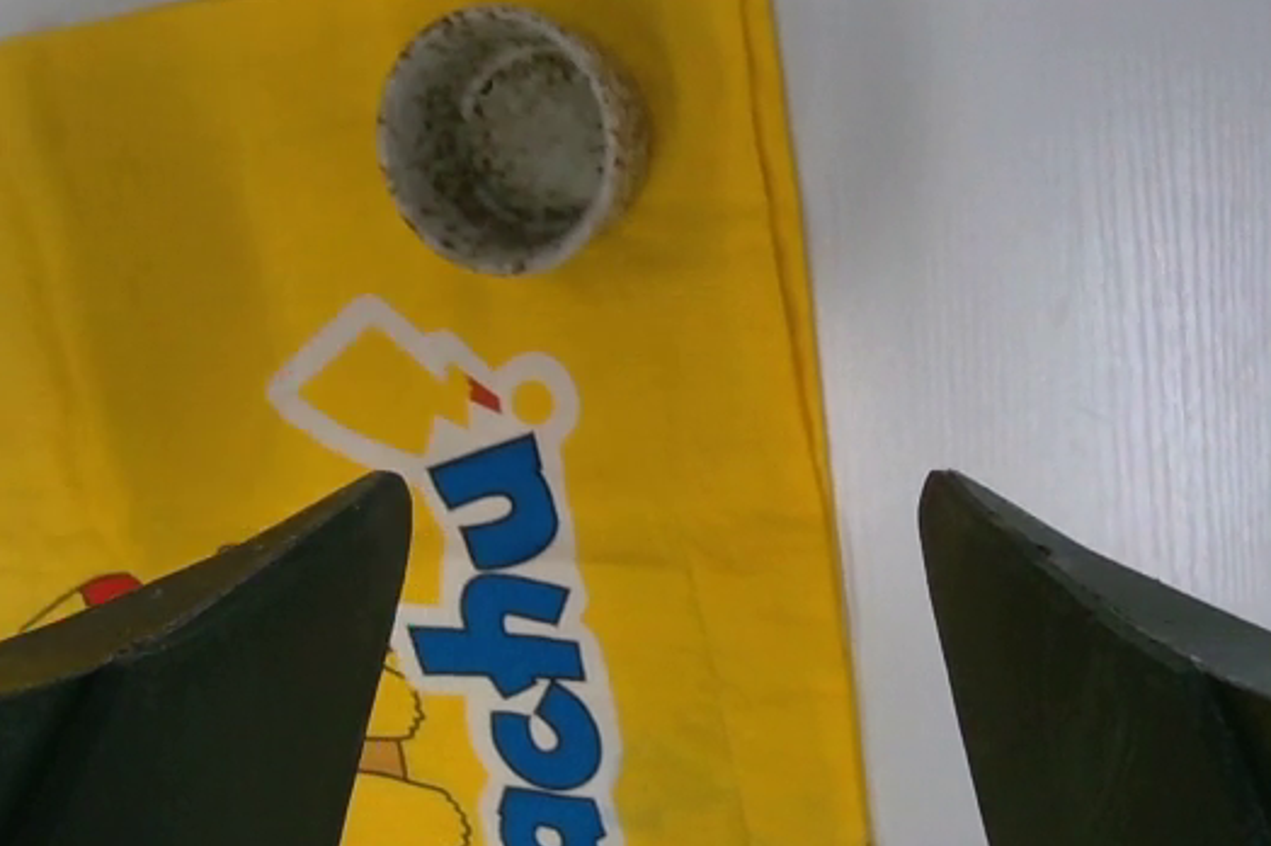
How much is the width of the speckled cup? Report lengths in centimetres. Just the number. 7.2
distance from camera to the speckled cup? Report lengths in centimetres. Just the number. 29.0
